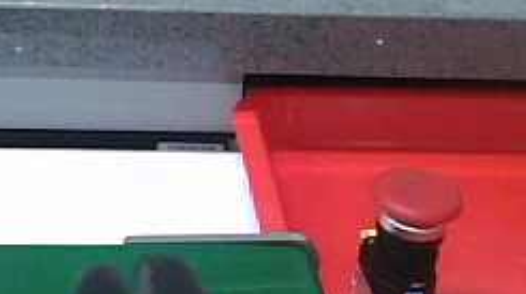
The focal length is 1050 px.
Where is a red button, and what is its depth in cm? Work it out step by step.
Position in the image: (421, 198)
Opposite edges: (376, 197), (460, 197)
Apparent size = 460 - 376 = 84 px
Actual size ≈ 3.5 cm
Depth = focal length · actual size / apparent size = 1050 · 3.5 / 84 = 43.8 cm
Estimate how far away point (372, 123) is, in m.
0.611
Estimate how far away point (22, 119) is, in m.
0.610
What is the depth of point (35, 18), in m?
0.564
